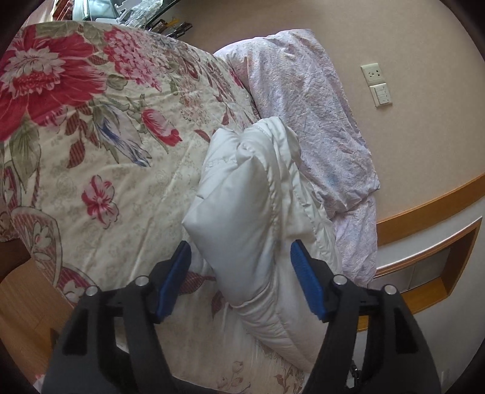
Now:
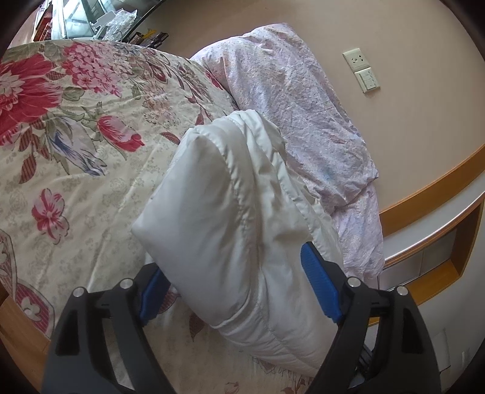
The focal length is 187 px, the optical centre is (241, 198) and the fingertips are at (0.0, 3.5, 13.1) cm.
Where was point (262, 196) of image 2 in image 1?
[282, 202]
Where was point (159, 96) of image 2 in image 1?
[192, 93]
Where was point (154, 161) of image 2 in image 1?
[190, 157]
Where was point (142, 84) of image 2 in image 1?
[178, 79]
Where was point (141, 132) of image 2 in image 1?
[179, 128]
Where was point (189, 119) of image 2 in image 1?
[217, 118]
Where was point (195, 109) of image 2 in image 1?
[221, 108]
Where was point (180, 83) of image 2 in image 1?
[209, 81]
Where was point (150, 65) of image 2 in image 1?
[184, 60]
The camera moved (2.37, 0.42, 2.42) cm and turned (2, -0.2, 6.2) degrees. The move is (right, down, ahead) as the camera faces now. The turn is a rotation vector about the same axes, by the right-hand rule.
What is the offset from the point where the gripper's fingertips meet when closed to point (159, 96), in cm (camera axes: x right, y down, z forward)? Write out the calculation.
Match in image 1: (192, 93)
Lens distortion: too large to triangulate
Depth by eye ~ 18.3 cm
Right of the camera ~ -9.9 cm
Down from the camera ~ -12.1 cm
From the fingertips = (right, down, depth) - fingertips = (-9.9, -12.1, 18.3) - (0.0, 3.5, 13.1) = (-9.9, -15.6, 5.2) cm
Between the fingers? no
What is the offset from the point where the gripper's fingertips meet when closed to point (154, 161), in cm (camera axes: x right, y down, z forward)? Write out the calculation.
Match in image 1: (190, 157)
Lens distortion: too large to triangulate
Depth by eye ~ 14.6 cm
Right of the camera ~ -7.5 cm
Down from the camera ~ -3.1 cm
From the fingertips = (right, down, depth) - fingertips = (-7.5, -3.1, 14.6) - (0.0, 3.5, 13.1) = (-7.5, -6.6, 1.5) cm
Between the fingers? no
